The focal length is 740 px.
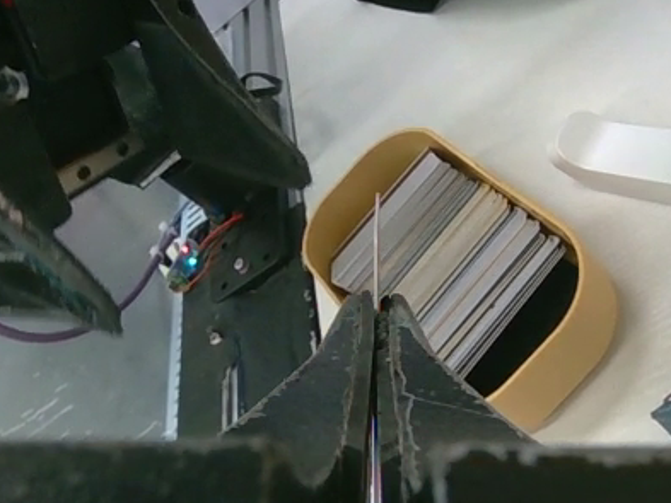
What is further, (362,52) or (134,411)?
(362,52)

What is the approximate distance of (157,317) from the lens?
57.7 centimetres

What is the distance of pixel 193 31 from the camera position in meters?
0.28

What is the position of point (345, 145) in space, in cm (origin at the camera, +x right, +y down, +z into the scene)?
(0.8, -7.7, 53.4)

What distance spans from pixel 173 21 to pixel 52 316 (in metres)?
0.12

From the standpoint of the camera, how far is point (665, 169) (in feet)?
1.04

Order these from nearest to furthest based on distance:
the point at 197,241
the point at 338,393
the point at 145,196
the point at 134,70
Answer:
1. the point at 338,393
2. the point at 134,70
3. the point at 197,241
4. the point at 145,196

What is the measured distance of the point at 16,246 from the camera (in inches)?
8.74

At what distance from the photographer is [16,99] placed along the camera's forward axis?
268 mm

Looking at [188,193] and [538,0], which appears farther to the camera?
[188,193]

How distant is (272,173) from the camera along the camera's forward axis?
28.0 centimetres

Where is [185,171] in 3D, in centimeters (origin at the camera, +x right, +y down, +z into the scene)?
(-10.5, -5.7, 52.9)

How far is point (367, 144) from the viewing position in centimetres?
51.6

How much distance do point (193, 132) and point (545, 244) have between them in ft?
0.53

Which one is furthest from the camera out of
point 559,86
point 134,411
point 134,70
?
point 134,411

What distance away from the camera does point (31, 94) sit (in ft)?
0.91

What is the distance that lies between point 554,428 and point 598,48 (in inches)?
8.83

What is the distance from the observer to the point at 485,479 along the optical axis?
3.2cm

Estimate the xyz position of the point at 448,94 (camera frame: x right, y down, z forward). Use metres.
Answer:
(0.075, -0.105, 0.483)

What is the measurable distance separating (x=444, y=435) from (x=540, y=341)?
0.24m

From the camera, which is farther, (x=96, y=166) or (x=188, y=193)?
(x=188, y=193)

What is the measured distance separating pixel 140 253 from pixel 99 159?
363 millimetres

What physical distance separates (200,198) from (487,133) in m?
0.22
